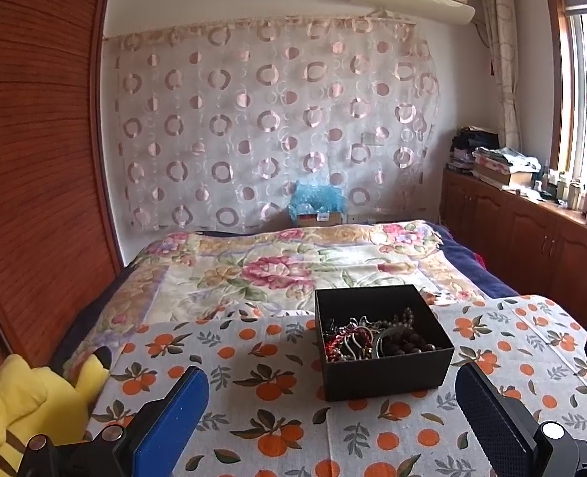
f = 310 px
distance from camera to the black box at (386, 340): 0.3 meters
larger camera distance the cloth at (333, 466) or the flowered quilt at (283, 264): the flowered quilt
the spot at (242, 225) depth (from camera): 2.2 meters
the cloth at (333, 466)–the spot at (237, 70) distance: 2.1 meters
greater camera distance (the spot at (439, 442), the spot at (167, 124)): the spot at (167, 124)
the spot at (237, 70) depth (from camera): 1.8 meters
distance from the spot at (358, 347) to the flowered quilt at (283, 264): 0.9 meters
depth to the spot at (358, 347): 0.3 meters
